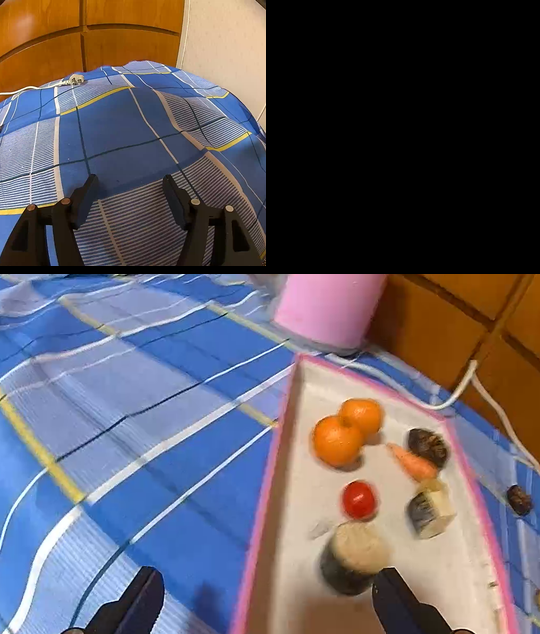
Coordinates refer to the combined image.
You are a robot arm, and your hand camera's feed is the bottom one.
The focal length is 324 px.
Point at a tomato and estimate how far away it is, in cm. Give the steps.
Position in the image: (358, 499)
Edge pixels: (340, 502), (377, 500)
Apparent span = √((377 − 340)² + (502 − 500)²) = 37 px
Real span ≈ 2.5 cm
Distance = focal length × real span / apparent span = 324 × 2.5 / 37 = 21.9 cm
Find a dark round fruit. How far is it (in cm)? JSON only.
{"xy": [427, 444], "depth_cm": 28.5}
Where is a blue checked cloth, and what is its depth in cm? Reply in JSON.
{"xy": [102, 430], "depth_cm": 20.5}
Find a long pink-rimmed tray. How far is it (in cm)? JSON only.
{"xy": [442, 589], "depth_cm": 20.0}
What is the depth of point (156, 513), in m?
0.18
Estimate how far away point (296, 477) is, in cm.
22.8
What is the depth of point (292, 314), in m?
0.38
